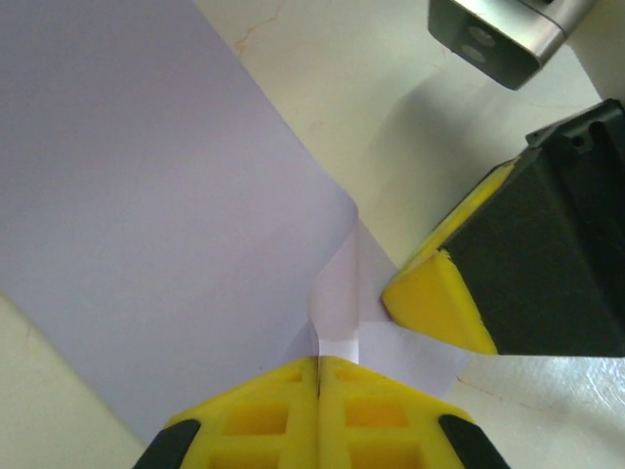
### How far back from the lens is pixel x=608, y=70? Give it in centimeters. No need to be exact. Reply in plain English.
Pixel x=608, y=70 lies at roughly 11 cm from the camera.

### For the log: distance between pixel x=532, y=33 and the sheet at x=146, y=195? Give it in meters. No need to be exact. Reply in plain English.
Pixel x=532, y=33 and the sheet at x=146, y=195 are 0.12 m apart.

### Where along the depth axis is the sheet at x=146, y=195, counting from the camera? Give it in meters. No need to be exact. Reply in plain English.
From the lens, the sheet at x=146, y=195 is about 0.12 m away.

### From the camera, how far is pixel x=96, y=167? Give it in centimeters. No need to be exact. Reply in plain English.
Along the camera's viewing axis, pixel x=96, y=167 is 11 cm out.

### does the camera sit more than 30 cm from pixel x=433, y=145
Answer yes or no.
No.

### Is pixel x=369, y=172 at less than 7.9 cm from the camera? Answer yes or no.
No.

